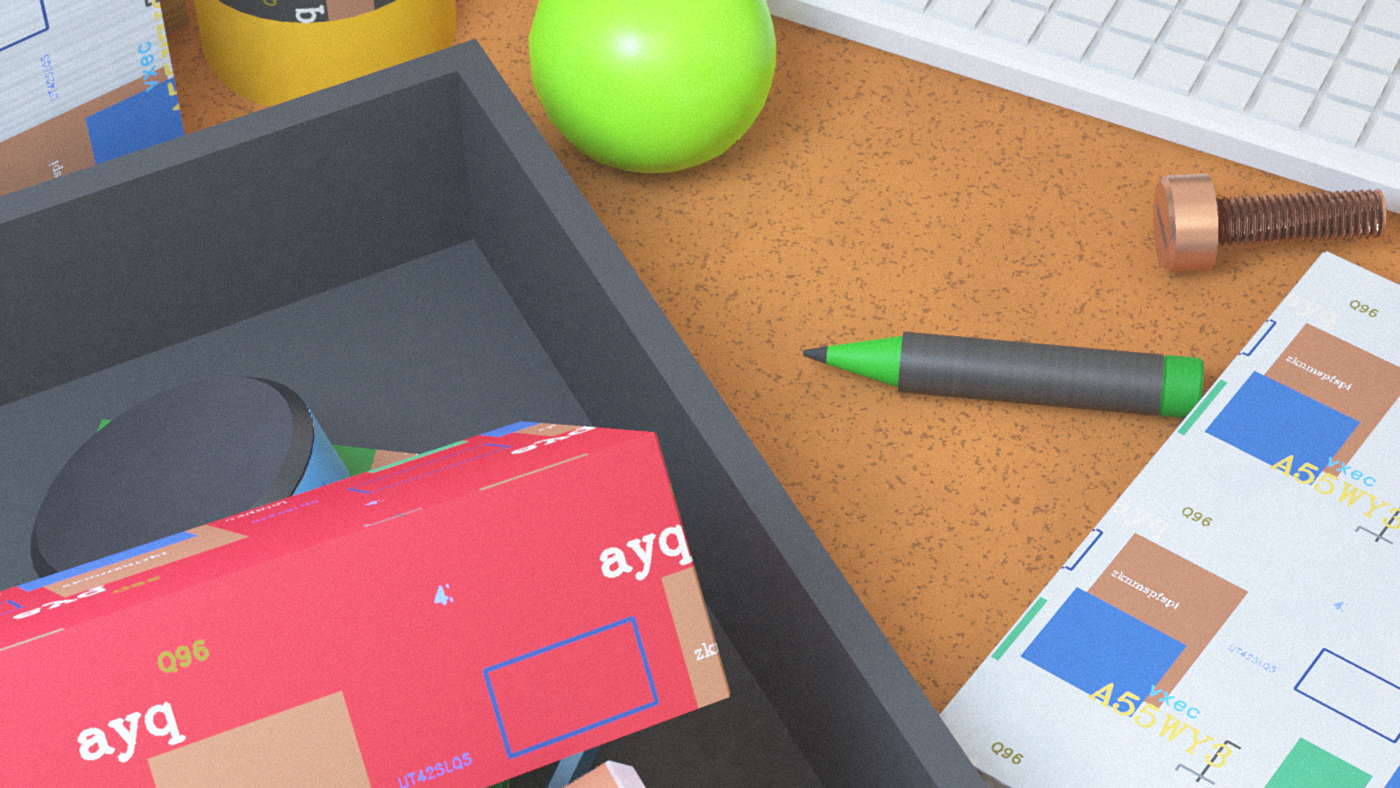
Would you mind estimating how wide the marker at <1025, 372> is? Answer in millimeters. Number only.
Answer: 18
Please tell me the depth of the marker at <1025, 372> as seen from the camera. Answer in millimeters. Number only.
Answer: 895
The marker at <1025, 372> to the bolt at <1253, 219>, how far? Answer in millimeters. Number only.
Answer: 98
Looking at this picture, how long is the marker at <1025, 372>? Answer in millimeters. Number only.
Answer: 121
